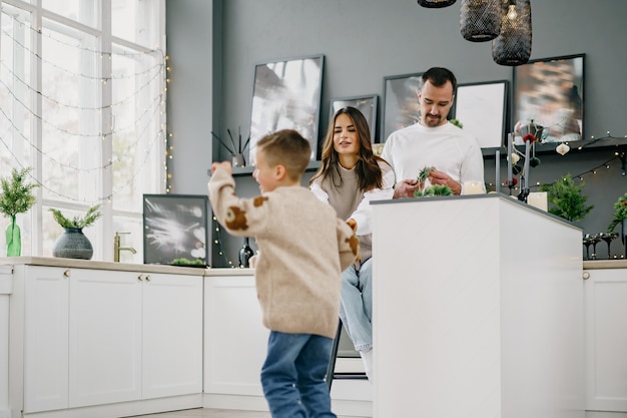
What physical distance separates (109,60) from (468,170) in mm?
3031

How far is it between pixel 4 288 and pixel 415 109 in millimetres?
2720

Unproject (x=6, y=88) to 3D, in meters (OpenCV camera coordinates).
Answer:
(-1.78, -0.70, 5.48)

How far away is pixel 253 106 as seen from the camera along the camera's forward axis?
646cm

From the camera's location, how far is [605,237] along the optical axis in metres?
5.15

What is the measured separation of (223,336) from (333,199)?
7.09ft

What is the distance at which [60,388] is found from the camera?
4.73 meters

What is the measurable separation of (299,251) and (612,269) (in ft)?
8.48

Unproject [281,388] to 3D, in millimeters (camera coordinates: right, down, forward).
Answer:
(-93, 531, 2797)

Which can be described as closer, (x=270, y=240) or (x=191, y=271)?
(x=270, y=240)

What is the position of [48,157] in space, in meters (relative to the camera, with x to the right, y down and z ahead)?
(-1.61, -0.31, 5.74)

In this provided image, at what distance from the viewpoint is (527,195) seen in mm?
4129

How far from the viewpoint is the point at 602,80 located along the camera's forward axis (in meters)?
5.46

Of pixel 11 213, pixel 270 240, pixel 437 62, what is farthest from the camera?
pixel 437 62

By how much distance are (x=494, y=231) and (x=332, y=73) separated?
11.0 feet

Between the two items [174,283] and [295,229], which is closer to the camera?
[295,229]

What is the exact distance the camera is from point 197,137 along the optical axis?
657 centimetres

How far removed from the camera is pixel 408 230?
3.27m

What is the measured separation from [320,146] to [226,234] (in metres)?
0.94

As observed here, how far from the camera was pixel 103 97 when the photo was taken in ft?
20.1

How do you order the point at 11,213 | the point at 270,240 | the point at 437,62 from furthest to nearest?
the point at 437,62
the point at 11,213
the point at 270,240

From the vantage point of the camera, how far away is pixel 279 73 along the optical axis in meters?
6.41
